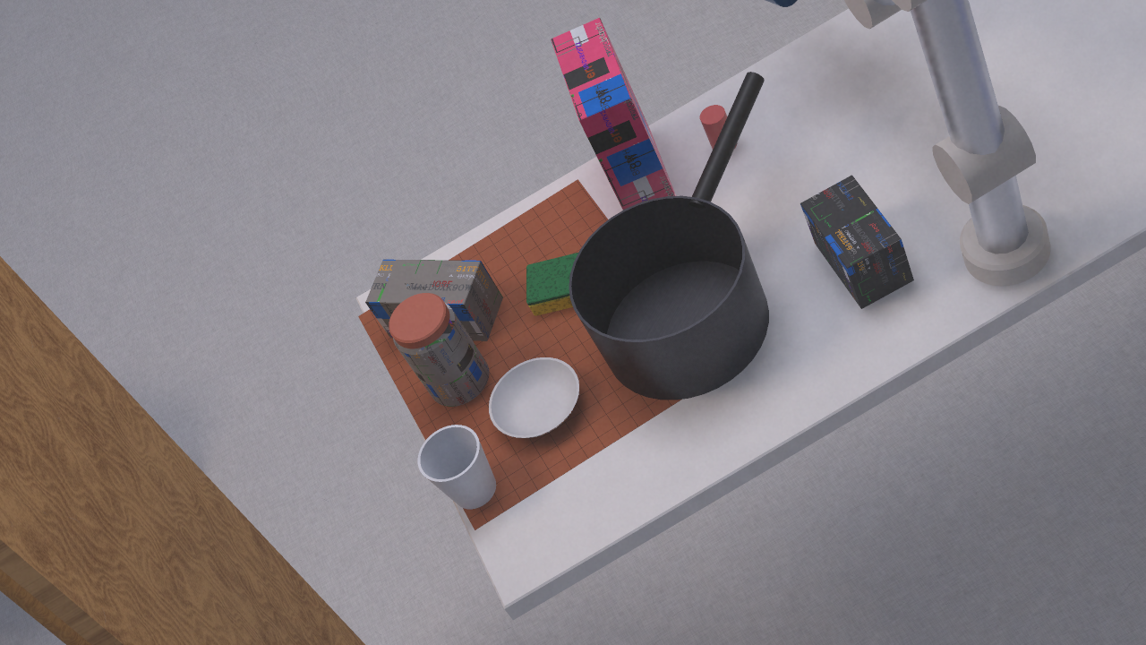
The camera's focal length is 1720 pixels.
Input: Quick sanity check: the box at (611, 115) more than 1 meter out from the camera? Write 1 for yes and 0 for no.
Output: 1
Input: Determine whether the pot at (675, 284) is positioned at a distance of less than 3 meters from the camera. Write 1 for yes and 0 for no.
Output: 1
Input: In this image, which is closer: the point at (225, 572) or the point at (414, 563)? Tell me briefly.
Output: The point at (225, 572) is closer.
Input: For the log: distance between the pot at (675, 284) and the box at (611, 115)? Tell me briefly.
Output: They're about 0.21 meters apart.
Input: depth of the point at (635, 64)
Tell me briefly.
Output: 3.44 meters.
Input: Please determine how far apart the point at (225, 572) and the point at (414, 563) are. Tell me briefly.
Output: About 0.81 meters apart.
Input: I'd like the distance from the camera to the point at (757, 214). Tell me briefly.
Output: Around 2.02 meters.
